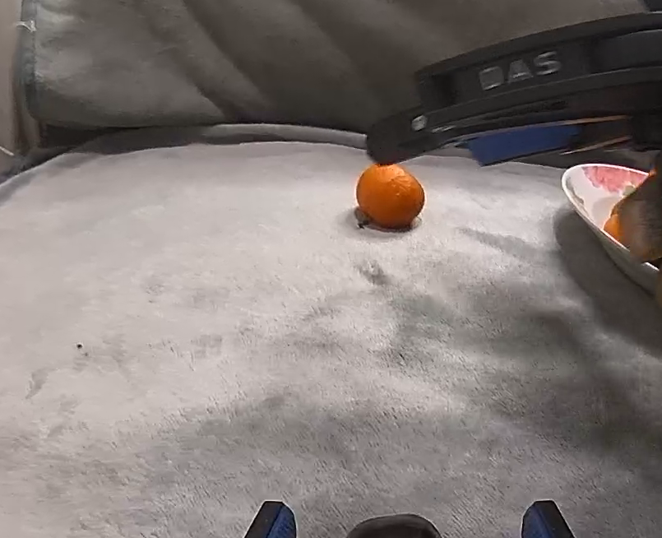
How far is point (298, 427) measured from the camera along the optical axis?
15.8 cm

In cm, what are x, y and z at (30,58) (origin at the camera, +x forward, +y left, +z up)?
(29.7, 21.8, 16.3)

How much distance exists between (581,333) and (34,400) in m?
0.231

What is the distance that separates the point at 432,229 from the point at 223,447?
17.6cm

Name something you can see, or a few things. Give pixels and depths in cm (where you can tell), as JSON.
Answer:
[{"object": "plate", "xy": [585, 190]}, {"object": "grey plush cover", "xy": [131, 344], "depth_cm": 19.2}, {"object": "tangerine", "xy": [392, 197], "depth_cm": 26.6}]

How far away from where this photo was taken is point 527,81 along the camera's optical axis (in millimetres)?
123

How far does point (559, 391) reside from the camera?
174 mm

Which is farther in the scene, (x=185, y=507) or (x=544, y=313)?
(x=544, y=313)

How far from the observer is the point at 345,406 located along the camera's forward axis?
0.544 ft

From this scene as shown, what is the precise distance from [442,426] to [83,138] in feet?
1.188

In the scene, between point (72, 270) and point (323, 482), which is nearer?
point (323, 482)

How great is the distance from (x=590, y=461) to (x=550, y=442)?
0.016 m

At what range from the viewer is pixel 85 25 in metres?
0.323

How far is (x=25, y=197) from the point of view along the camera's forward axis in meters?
0.312

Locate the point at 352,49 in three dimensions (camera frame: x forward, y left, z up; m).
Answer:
(0.348, -0.010, 0.163)

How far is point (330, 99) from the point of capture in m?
0.375

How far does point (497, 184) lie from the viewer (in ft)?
1.129

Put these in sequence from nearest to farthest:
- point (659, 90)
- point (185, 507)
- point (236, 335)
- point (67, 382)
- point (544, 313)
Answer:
point (659, 90), point (185, 507), point (67, 382), point (236, 335), point (544, 313)
